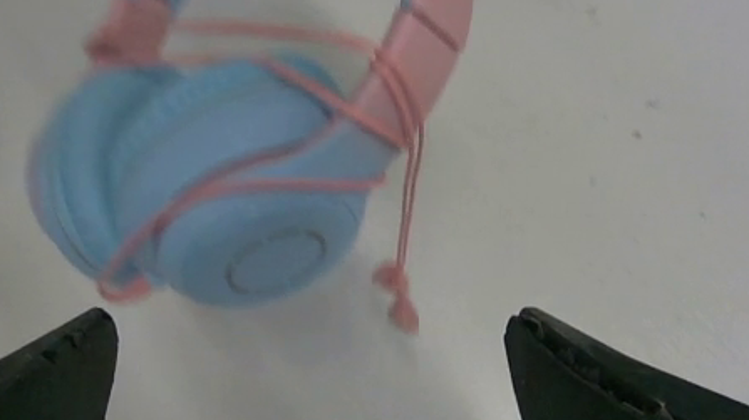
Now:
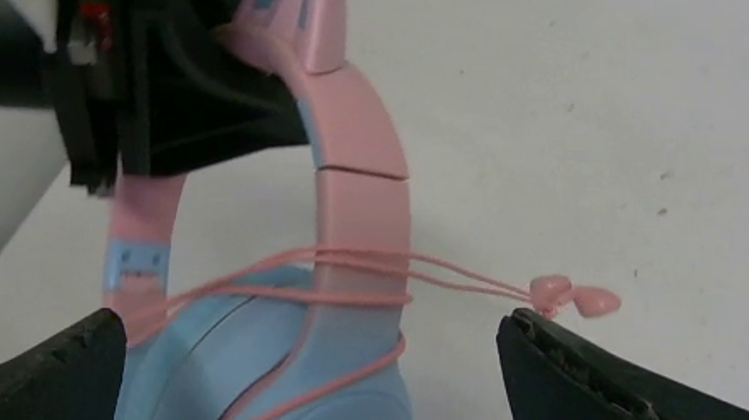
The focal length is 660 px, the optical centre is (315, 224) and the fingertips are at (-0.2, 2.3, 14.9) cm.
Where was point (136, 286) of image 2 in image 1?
[149, 6]
